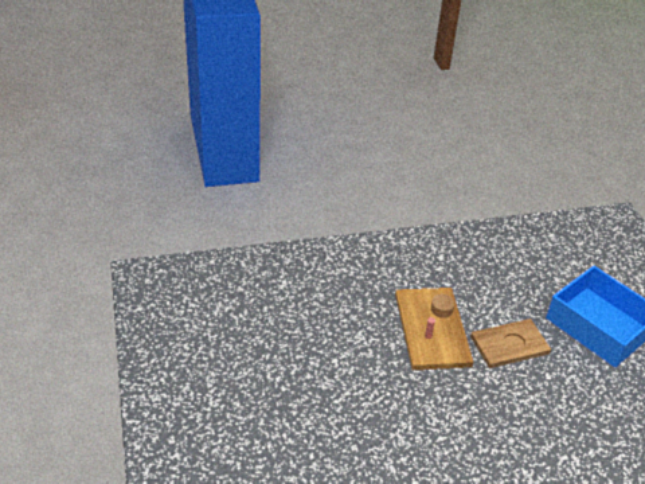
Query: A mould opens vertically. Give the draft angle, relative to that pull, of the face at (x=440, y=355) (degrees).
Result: 90°.
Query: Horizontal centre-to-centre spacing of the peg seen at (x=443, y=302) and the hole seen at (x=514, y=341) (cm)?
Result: 9 cm.
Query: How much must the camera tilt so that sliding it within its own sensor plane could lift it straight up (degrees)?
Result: 42°.
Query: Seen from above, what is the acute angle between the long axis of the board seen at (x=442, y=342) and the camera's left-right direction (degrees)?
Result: 84°.
